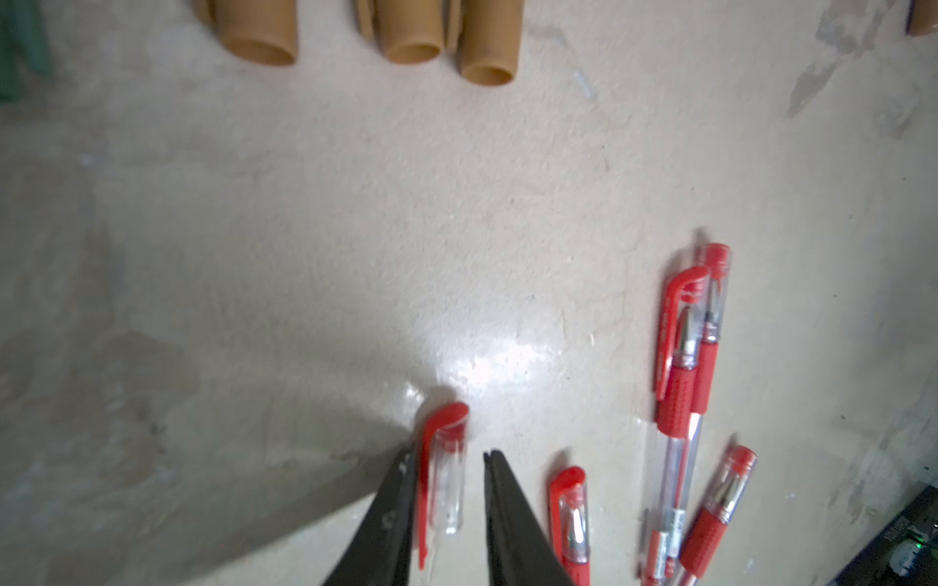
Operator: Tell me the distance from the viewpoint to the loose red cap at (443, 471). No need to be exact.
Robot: 4 inches
